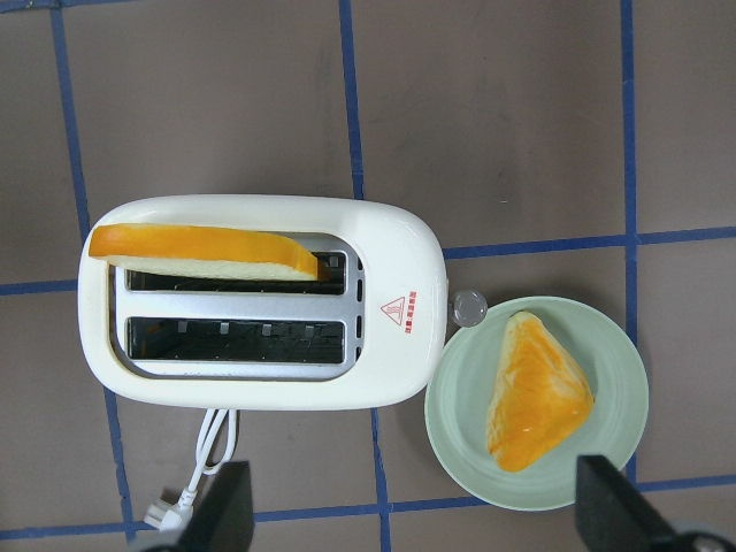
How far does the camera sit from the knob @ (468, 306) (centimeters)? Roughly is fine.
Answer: Roughly 34 cm.
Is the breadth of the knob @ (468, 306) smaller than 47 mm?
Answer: Yep.
